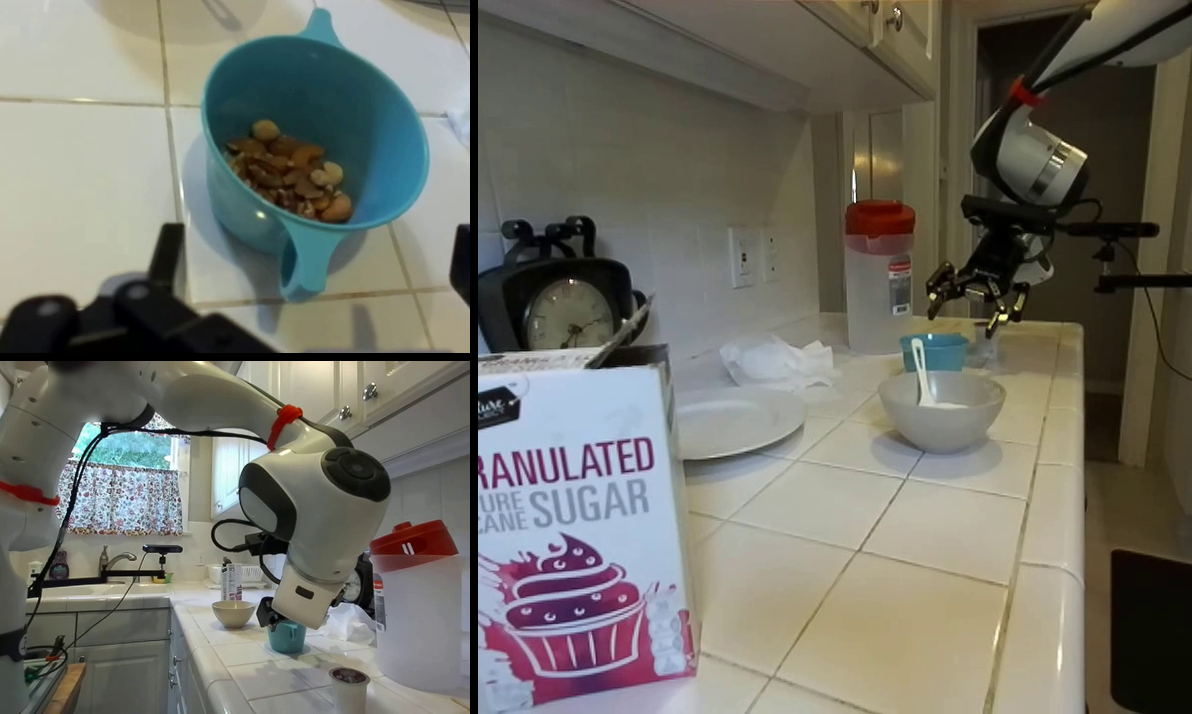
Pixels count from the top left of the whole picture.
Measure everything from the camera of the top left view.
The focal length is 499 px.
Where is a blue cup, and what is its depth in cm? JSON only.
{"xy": [384, 135], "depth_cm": 22.8}
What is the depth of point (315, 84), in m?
0.240
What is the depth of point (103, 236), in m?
0.221
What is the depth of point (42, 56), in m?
0.267
